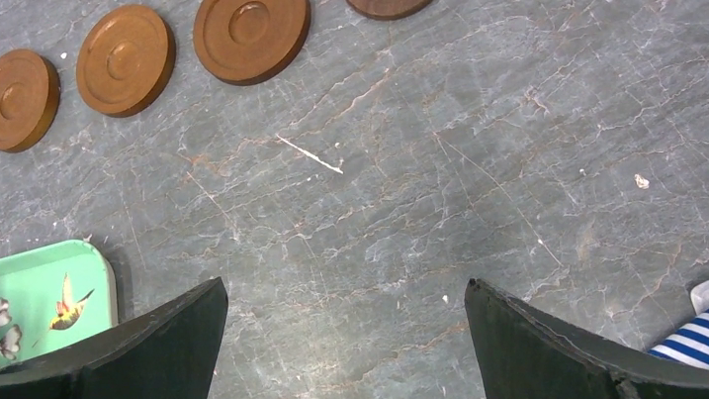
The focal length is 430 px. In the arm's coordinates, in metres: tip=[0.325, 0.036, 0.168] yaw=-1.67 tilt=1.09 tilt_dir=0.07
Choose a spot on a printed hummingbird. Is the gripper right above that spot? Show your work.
Printed hummingbird: pixel (69, 311)
Spot straight below the gripper: (415, 300)
Gap right in the image ≈ -0.315 m
Gap up in the image ≈ -0.008 m
Image right, in the arm's axes = (cos(yaw), sin(yaw)) = (cos(-1.67), sin(-1.67)) = (-0.099, -0.995)
Image up, in the arm's axes = (-sin(yaw), cos(yaw)) = (0.995, -0.099)
Move = gap right * image right + gap up * image up = -0.315 * (-0.099, -0.995) + (-0.008) * (0.995, -0.099) = (0.023, 0.314) m
Goal = tip + move = (0.325, 0.036) + (0.023, 0.314) = (0.348, 0.350) m
Length of the move = sqrt(0.023^2 + 0.314^2) = 0.315 m
Lined up (within 0.02 m)? 0.315 >= 0.02, so no
